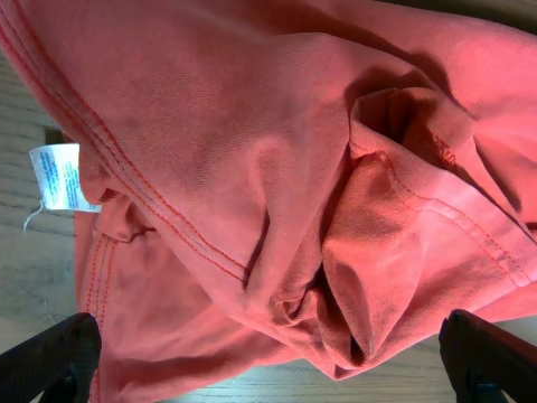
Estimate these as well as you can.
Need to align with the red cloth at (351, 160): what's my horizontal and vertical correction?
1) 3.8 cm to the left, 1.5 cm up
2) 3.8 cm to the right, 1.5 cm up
2
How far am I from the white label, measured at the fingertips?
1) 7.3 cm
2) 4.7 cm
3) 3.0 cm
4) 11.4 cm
4
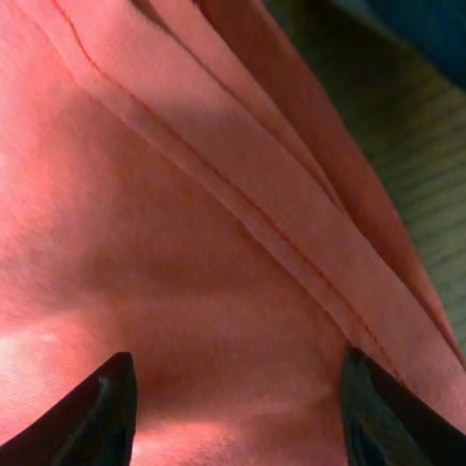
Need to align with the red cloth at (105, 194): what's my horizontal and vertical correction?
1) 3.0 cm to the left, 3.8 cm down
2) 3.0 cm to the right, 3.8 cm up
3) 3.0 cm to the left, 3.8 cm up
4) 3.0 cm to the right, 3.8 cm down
3
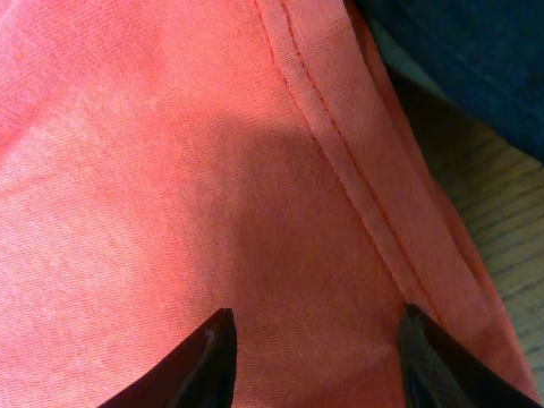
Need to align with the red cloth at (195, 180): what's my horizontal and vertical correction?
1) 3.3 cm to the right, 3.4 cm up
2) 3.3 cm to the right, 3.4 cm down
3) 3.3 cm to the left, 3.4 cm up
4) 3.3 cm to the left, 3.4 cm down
3
